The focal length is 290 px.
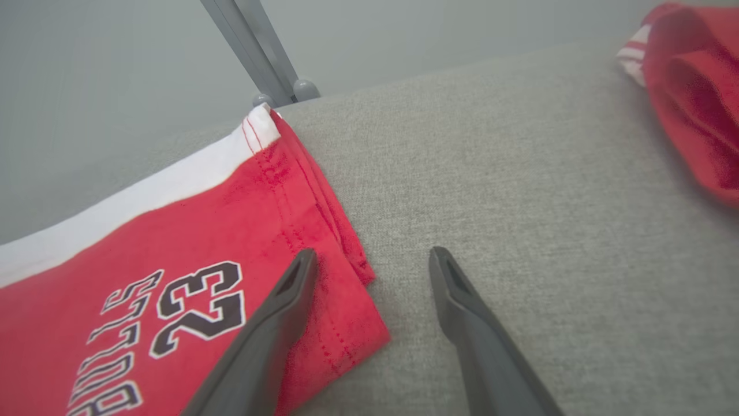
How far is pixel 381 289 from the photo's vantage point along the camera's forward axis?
0.122 m

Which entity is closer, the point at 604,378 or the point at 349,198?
the point at 604,378

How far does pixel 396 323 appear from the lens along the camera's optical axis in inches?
4.42

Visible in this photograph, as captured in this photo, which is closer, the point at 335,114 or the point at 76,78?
the point at 335,114

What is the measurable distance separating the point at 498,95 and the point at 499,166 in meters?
0.070

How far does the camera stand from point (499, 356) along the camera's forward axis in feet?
0.210

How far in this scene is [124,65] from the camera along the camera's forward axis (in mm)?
460

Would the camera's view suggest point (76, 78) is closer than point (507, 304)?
No

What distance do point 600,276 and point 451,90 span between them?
155mm

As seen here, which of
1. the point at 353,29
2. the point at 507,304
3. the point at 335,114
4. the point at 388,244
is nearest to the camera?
the point at 507,304

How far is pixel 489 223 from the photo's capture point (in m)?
0.131

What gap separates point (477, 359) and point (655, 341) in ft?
0.244

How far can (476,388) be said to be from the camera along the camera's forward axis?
0.213 feet

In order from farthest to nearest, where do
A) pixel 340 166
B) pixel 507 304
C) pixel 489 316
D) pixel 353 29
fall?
pixel 353 29, pixel 340 166, pixel 507 304, pixel 489 316

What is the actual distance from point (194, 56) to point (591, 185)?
550 millimetres

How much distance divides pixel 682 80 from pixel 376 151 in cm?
14.5

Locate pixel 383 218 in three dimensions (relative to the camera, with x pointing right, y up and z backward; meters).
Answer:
(0.008, -0.006, -0.147)

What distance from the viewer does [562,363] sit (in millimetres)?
93

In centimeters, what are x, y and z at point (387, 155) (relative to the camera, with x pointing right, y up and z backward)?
(1.2, 3.1, -17.9)

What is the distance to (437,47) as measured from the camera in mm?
423

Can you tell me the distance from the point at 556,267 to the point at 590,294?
0.014 m

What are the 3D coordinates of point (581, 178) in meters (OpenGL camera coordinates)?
(0.102, 0.013, -0.134)

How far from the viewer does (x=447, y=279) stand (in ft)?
0.290
